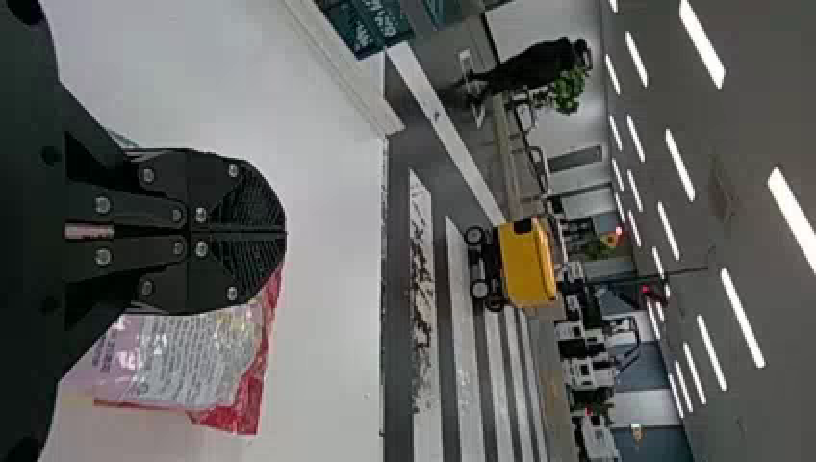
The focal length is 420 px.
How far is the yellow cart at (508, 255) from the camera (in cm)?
379.0
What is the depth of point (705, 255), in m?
6.110
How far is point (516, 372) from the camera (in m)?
4.763
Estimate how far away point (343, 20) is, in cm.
61.4
